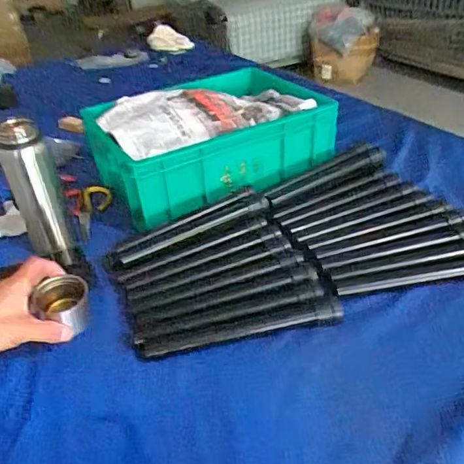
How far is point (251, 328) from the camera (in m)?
0.58
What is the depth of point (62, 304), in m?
0.53
